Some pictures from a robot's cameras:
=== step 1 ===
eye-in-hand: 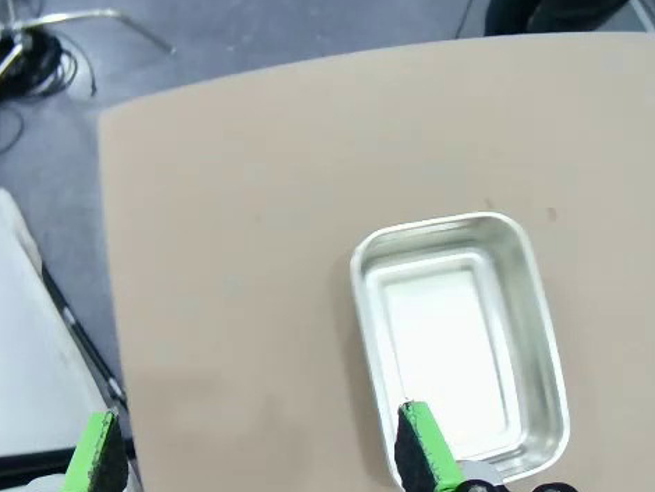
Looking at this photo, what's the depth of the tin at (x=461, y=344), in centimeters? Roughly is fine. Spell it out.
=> thirty-eight centimetres
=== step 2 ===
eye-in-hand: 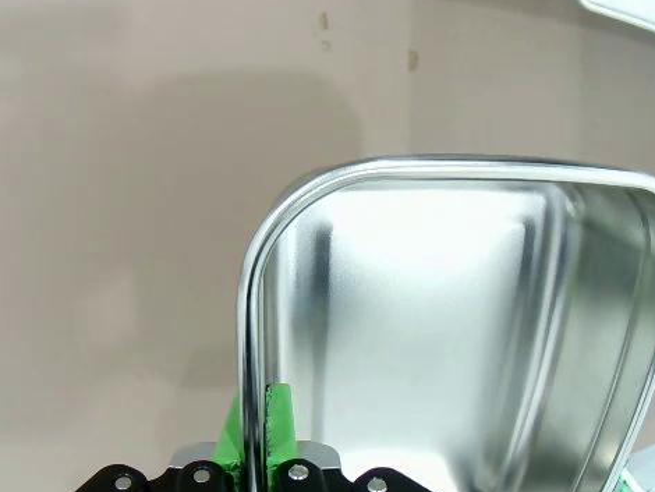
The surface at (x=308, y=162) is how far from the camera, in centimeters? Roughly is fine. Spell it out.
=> thirty centimetres
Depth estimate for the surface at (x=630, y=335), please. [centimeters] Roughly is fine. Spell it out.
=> seventeen centimetres
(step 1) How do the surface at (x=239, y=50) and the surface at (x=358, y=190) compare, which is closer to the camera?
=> the surface at (x=358, y=190)
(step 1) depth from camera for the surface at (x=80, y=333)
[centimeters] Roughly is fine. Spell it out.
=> one hundred thirty-five centimetres
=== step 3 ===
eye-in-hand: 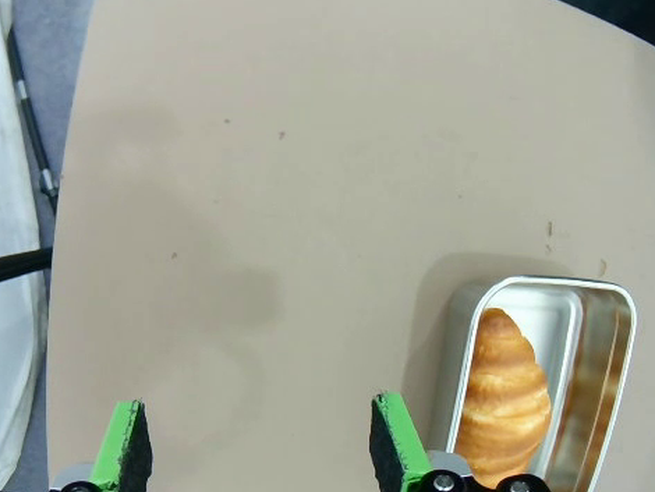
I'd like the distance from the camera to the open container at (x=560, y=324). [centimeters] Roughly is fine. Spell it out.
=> thirty-four centimetres
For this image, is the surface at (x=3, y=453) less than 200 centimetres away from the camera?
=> yes
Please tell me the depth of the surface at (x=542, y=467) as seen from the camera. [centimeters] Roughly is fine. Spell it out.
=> thirty-five centimetres
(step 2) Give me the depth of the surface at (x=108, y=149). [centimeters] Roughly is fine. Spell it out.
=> twenty-six centimetres
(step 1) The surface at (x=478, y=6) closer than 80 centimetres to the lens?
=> no
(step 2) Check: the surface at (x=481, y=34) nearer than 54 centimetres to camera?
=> yes
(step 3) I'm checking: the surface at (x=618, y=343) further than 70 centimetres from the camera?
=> no
